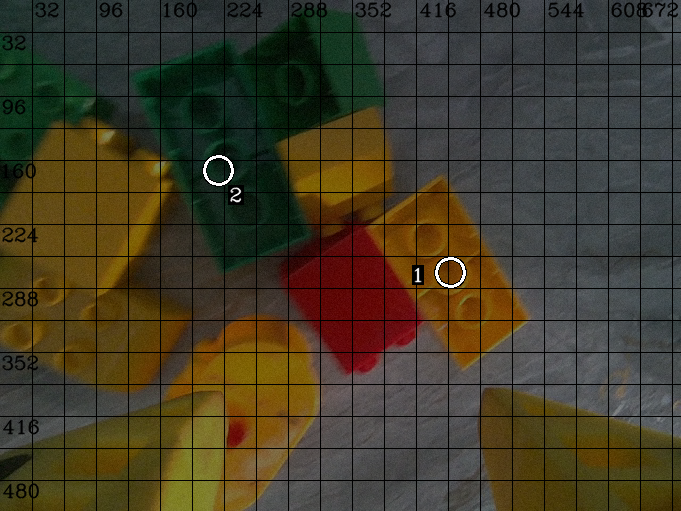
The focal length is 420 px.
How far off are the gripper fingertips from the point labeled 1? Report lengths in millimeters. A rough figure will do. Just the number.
73
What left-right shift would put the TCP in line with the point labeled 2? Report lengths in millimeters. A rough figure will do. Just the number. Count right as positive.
-42
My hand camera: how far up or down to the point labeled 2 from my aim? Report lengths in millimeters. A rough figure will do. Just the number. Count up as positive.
+39
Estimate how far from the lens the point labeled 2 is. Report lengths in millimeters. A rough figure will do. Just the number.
131
